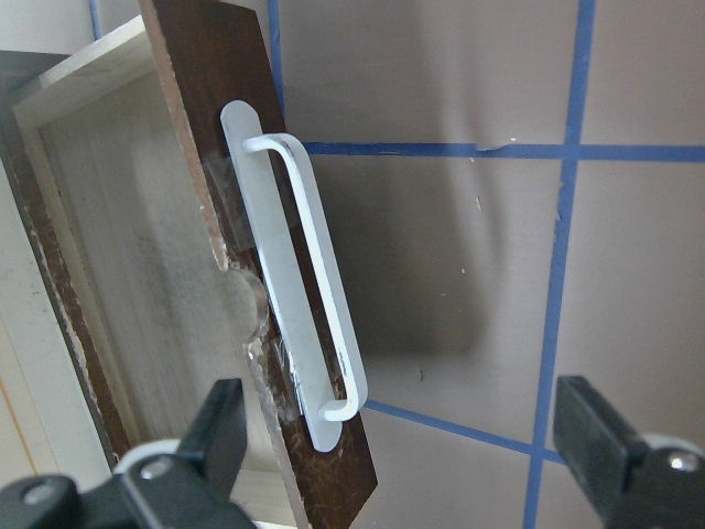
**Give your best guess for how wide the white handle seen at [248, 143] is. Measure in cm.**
about 3.8 cm

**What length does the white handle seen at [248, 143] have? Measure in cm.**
about 16.0 cm

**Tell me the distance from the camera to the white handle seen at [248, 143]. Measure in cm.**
about 26.5 cm

